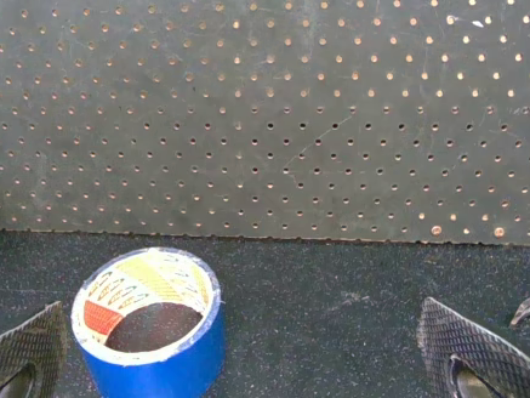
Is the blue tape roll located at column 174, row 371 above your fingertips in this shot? No.
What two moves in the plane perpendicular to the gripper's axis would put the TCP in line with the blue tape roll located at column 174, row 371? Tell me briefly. Just 3.9 cm to the left and 11.7 cm down.
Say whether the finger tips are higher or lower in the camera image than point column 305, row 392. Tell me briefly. The finger tips are higher in the camera image.
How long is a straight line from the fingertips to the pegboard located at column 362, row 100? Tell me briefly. Around 24.2 cm, I'd say.
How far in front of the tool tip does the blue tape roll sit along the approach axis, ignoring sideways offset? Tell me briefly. Something like 6.6 cm.
